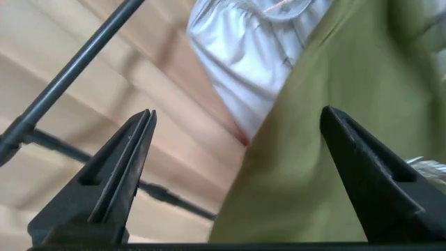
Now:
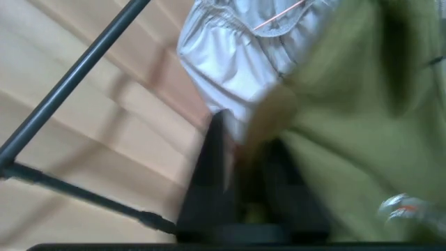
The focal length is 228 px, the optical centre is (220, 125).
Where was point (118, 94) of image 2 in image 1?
[129, 71]
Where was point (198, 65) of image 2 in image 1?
[207, 46]
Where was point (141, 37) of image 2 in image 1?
[153, 16]
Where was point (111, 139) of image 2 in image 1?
[120, 116]
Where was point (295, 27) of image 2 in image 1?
[306, 11]
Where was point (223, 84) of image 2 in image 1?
[231, 66]
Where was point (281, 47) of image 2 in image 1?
[290, 32]
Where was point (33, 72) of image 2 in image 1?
[49, 46]
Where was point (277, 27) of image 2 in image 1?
[288, 10]
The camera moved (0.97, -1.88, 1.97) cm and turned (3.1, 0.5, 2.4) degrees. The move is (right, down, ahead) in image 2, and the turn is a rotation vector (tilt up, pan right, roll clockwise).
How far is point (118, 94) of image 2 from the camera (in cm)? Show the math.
Match in image 1: (129, 71)
Lens distortion: small
Without the rotation = (129, 71) rotated by (-3.1, -0.5, -2.4) degrees = (126, 88)
Parallax in x = 126 − 118 = 8 px, too small to triangulate
Depth ≈ 56.6 cm
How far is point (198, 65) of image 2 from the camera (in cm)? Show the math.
Match in image 1: (207, 46)
Lens distortion: small
Without the rotation = (207, 46) rotated by (-3.1, -0.5, -2.4) degrees = (202, 60)
Parallax in y = 60 − 65 = -5 px, too small to triangulate
Depth ≈ 56.9 cm
